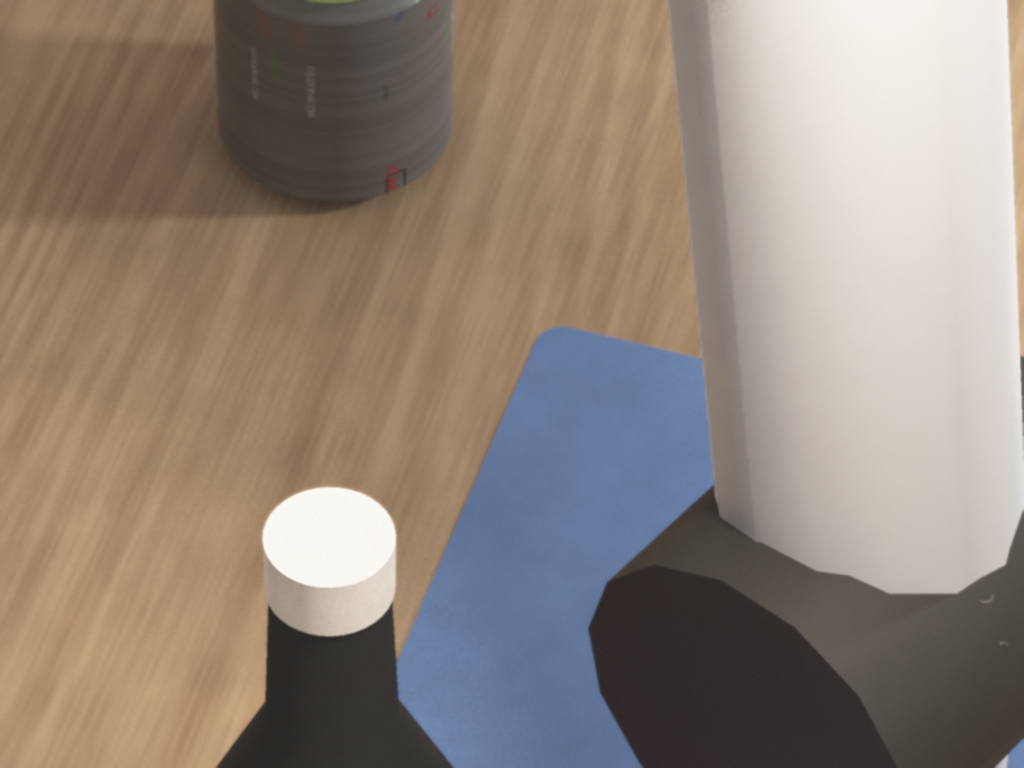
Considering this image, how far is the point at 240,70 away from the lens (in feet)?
5.007

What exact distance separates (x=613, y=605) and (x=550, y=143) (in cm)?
43.9

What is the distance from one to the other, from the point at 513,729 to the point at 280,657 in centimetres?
33.8

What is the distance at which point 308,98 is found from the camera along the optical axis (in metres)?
1.518

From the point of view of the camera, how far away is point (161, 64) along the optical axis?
160.4 cm

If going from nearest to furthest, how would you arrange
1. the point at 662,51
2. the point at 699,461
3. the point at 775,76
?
the point at 775,76 < the point at 699,461 < the point at 662,51

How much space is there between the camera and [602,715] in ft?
4.628

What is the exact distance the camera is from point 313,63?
4.940ft

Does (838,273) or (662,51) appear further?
(662,51)

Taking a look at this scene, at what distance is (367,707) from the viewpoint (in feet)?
3.553

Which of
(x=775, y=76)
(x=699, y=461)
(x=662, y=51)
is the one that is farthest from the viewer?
(x=662, y=51)

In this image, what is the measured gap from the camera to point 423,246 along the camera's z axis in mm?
1546

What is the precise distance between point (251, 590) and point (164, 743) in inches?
2.57

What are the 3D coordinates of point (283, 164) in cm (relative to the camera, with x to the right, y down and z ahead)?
(-7.6, -7.3, 154.3)

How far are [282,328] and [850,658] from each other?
17.26 inches

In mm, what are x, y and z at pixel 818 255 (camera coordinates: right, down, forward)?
(70, -29, 1061)

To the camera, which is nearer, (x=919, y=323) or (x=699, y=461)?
(x=919, y=323)

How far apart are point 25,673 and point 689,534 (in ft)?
1.101

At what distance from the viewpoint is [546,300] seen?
1530 millimetres

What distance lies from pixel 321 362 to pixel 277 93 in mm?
90

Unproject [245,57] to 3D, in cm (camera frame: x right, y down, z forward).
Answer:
(-8.7, -10.6, 151.9)

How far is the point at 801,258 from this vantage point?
1.063 meters
